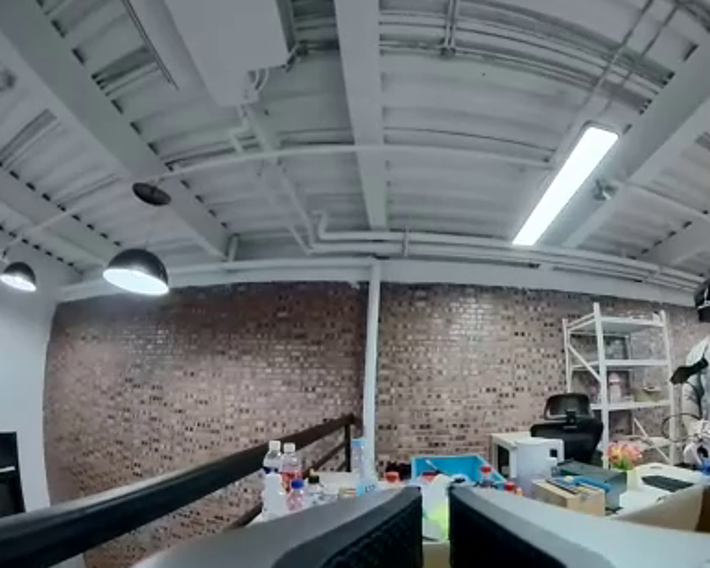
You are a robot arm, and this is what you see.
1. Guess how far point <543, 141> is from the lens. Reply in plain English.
Looking through the camera, point <543, 141> is about 171.9 centimeters away.
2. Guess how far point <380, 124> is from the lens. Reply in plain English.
Looking through the camera, point <380, 124> is about 189.9 centimeters away.
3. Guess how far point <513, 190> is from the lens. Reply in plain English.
Looking through the camera, point <513, 190> is about 226.3 centimeters away.
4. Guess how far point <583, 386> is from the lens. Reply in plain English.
Looking through the camera, point <583, 386> is about 217.7 centimeters away.
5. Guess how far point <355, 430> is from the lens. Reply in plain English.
Looking through the camera, point <355, 430> is about 248.6 centimeters away.
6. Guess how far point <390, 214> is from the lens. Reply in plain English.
Looking through the camera, point <390, 214> is about 295.8 centimeters away.
